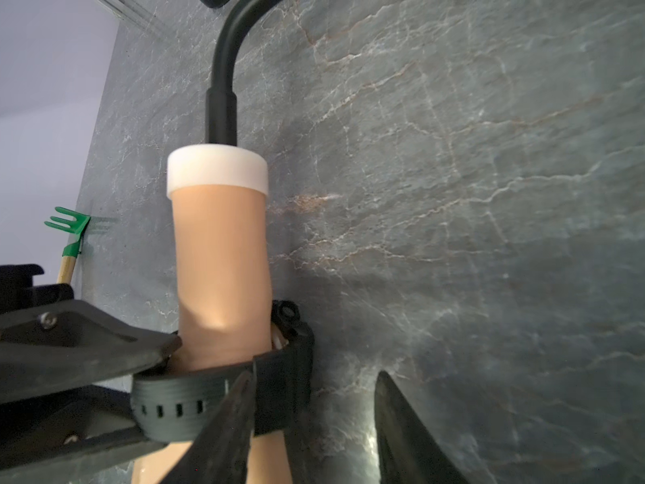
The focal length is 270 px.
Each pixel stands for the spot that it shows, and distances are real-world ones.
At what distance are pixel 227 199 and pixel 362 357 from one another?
8.9 cm

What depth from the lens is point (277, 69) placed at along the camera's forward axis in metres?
0.20

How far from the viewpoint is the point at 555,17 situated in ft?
0.34

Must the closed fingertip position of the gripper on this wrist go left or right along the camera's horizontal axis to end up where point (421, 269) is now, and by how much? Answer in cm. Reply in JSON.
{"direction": "right", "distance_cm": 4.5}

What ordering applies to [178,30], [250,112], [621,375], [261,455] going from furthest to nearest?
1. [178,30]
2. [250,112]
3. [261,455]
4. [621,375]

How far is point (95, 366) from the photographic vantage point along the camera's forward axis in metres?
0.10

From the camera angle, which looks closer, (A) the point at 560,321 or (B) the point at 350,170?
(A) the point at 560,321

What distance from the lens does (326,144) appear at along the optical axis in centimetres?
15.8

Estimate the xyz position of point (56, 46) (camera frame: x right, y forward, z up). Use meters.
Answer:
(-0.502, 0.481, 0.343)

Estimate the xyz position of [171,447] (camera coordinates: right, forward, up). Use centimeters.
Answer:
(-5.5, 9.7, -6.9)

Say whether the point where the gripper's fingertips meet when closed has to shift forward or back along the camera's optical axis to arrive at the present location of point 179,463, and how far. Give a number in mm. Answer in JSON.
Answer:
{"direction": "back", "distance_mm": 37}

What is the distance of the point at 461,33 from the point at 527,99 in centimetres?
4.4

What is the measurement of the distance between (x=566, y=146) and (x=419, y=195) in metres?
0.05

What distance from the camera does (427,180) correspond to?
12.1 cm

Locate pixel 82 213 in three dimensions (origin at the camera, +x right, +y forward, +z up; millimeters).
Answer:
(-387, 420, 43)

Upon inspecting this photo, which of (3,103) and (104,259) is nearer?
(104,259)

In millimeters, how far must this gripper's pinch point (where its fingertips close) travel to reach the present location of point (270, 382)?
20

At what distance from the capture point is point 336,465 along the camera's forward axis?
126 mm

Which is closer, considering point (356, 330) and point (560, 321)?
point (560, 321)

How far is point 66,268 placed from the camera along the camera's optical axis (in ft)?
1.33

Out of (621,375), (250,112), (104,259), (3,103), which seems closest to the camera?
(621,375)

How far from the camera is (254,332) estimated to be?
11.3 centimetres

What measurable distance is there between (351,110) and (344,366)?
0.412ft

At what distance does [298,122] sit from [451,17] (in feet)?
0.31

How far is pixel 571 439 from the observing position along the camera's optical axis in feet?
0.28

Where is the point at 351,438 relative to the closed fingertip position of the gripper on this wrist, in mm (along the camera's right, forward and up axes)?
(16, 28, -34)

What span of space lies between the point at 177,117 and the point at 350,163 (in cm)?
23.9
